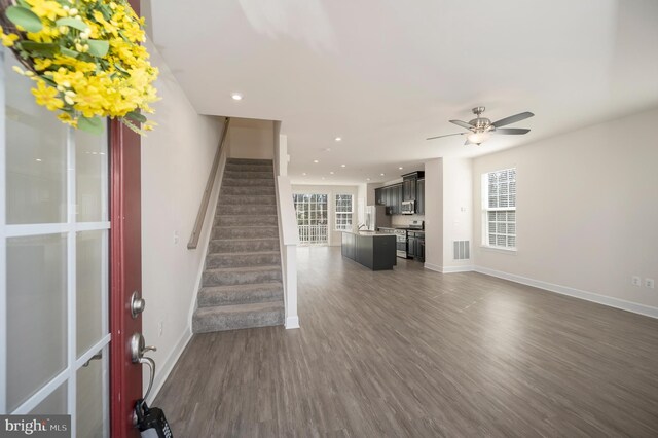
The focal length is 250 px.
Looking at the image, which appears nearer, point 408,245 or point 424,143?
point 424,143

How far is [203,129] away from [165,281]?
2.20m

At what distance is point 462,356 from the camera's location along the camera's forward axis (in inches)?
94.1

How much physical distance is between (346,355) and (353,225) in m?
9.22

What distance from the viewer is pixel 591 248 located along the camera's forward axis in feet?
12.7

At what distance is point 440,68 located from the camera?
221 centimetres

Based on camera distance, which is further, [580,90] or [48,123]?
[580,90]

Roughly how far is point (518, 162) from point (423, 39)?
4321 mm

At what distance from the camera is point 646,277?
3.32 m

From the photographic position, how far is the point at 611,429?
62.2 inches

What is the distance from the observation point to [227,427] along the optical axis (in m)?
1.60

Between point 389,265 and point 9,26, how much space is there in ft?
20.9

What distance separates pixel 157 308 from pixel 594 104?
16.6 feet

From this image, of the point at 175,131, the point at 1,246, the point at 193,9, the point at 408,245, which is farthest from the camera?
the point at 408,245

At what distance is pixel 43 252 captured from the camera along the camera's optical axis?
0.69 m

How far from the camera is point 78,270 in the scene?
79 cm

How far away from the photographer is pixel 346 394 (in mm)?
1892

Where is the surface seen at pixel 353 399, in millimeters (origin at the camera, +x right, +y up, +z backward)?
(176, -1313, -1837)

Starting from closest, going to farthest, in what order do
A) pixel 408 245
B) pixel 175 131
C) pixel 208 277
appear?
pixel 175 131 < pixel 208 277 < pixel 408 245

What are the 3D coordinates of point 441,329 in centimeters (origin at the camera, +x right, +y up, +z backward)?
(132, -130, -296)

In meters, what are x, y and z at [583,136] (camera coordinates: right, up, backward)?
(3.96, 1.29, -3.93)

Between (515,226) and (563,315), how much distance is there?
216 centimetres

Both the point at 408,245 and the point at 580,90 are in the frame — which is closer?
the point at 580,90
